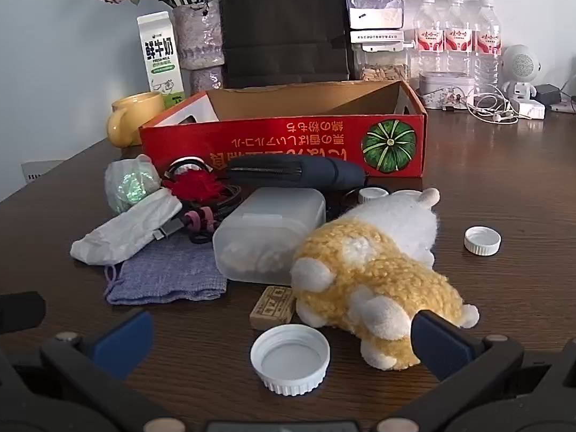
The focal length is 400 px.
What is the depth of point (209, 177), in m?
0.372
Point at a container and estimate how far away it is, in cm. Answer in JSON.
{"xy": [256, 242], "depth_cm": 25.9}
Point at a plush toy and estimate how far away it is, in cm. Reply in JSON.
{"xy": [363, 276], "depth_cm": 20.0}
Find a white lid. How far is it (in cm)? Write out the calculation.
Location: (289, 357)
Edge pixels: (250, 359), (329, 359)
Apparent size = 329 - 250 = 79 px
Physical size ~ 4.2 cm
Distance = focal length * physical size / apparent size = 400 * 4.2 / 79 = 21.3 cm
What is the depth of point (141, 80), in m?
0.990
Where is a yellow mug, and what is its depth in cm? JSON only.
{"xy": [132, 112], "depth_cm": 61.5}
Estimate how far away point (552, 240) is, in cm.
28.5
